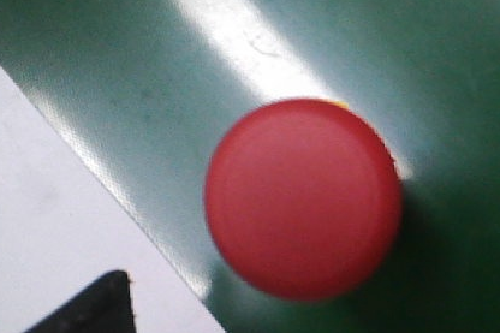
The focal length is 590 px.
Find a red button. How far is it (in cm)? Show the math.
Pixel: (303, 189)
Edge pixels: (302, 100), (302, 299)
Size in pixels = 299 - 100 = 199 px
Actual size ~ 3.9 cm
Depth = focal length * actual size / size in pixels = 590 * 3.9 / 199 = 11.6 cm
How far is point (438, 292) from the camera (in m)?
0.181
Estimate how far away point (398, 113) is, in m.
0.187
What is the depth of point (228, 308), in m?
0.185
